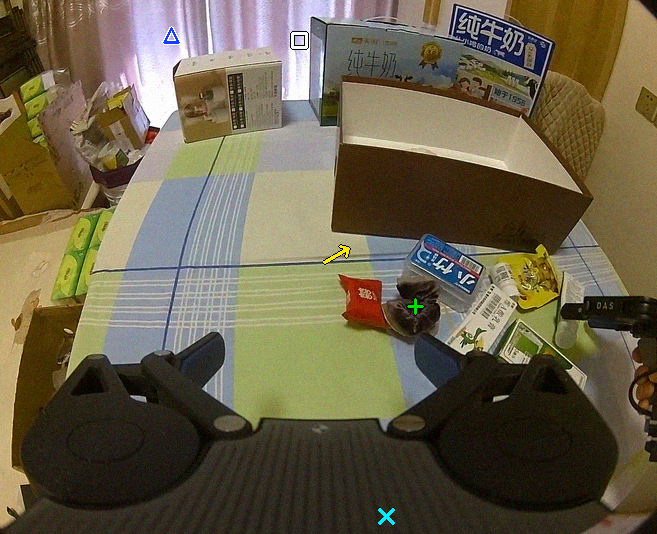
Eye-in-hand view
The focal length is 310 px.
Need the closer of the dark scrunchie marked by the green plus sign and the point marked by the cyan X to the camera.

Pretty sure it's the point marked by the cyan X.

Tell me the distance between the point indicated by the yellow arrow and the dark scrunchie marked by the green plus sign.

~11 cm

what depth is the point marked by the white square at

About 116 cm from the camera.

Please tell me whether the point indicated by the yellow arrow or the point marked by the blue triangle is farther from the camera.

I think the point marked by the blue triangle.

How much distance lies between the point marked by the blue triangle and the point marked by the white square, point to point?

About 61 cm.

